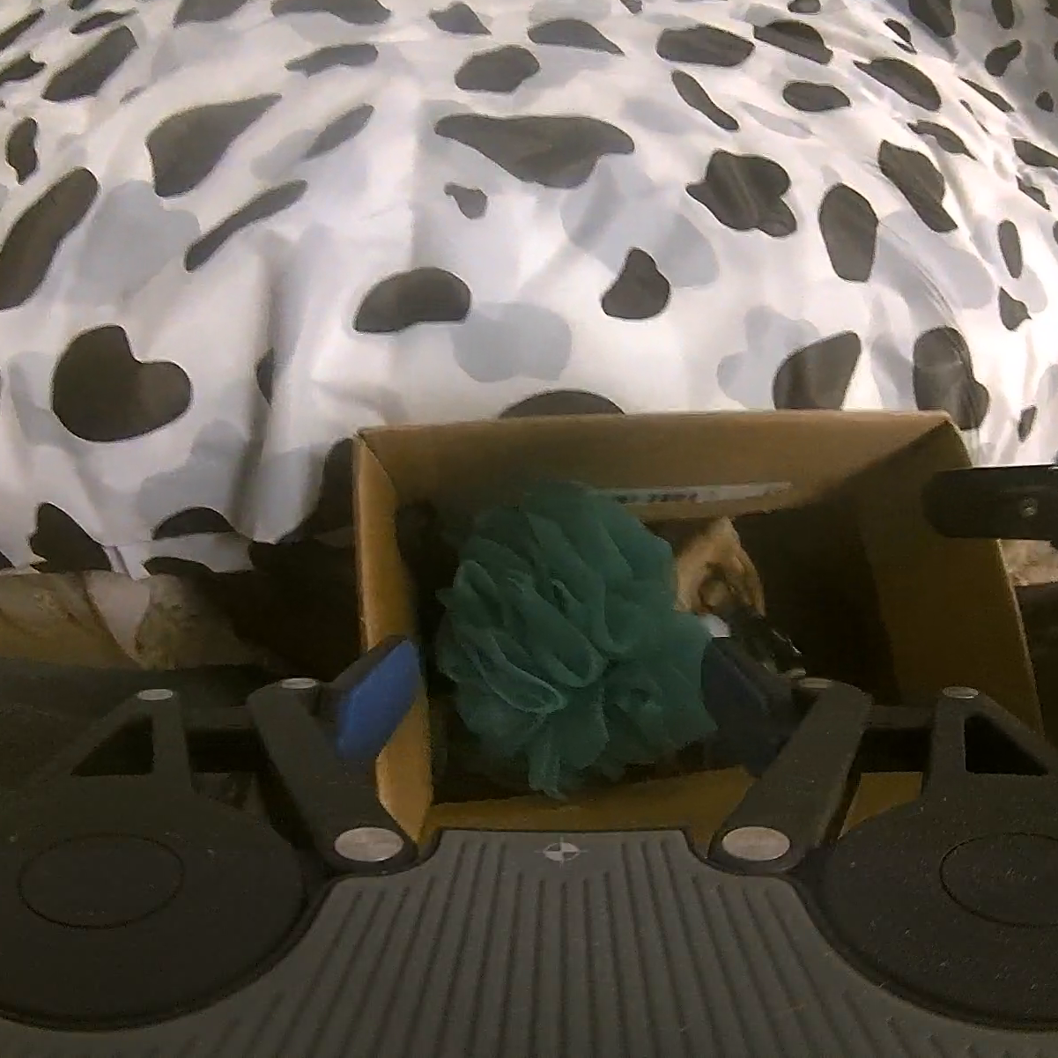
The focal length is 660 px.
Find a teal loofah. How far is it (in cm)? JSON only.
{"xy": [567, 650], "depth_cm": 22.5}
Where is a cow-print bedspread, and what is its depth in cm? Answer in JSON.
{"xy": [196, 217], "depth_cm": 25.7}
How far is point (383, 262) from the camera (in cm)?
26.8
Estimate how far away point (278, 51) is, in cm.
32.7
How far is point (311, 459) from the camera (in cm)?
25.5
